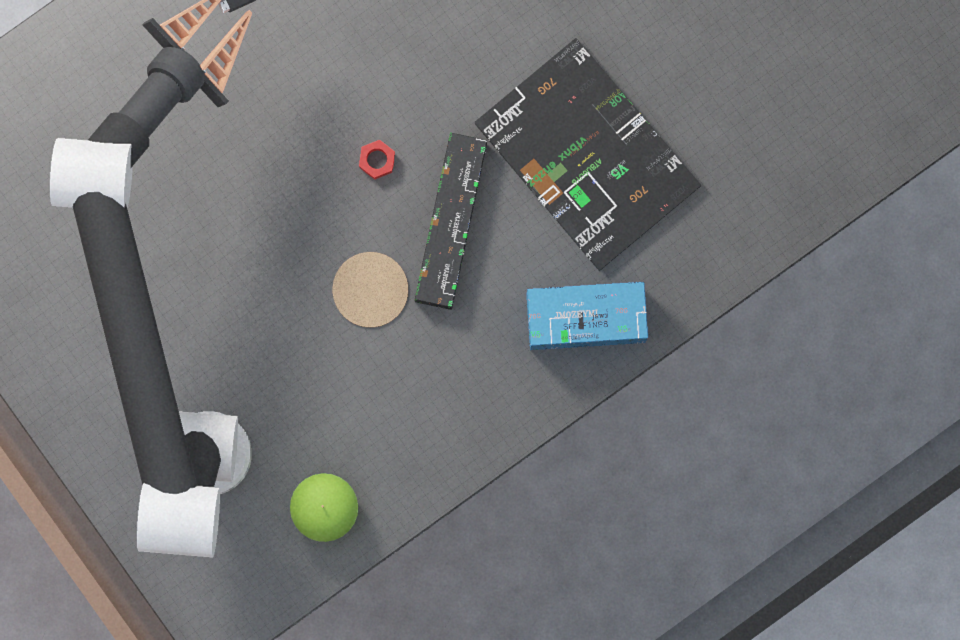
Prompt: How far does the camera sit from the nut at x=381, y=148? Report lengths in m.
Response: I'd say 4.12m.

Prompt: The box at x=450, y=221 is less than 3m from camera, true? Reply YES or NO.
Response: NO.

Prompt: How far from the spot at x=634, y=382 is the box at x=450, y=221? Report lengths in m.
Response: That's roughly 0.91m.

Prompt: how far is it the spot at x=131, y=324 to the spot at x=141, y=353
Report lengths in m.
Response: That's roughly 0.03m.

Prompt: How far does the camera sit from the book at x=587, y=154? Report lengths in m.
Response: Somewhere near 4.13m.

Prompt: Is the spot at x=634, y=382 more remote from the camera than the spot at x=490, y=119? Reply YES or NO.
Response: YES.

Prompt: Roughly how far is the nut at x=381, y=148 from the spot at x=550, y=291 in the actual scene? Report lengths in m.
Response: I get 0.26m.

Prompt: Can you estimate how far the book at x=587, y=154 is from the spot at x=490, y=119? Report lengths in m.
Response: Best guess: 0.12m.

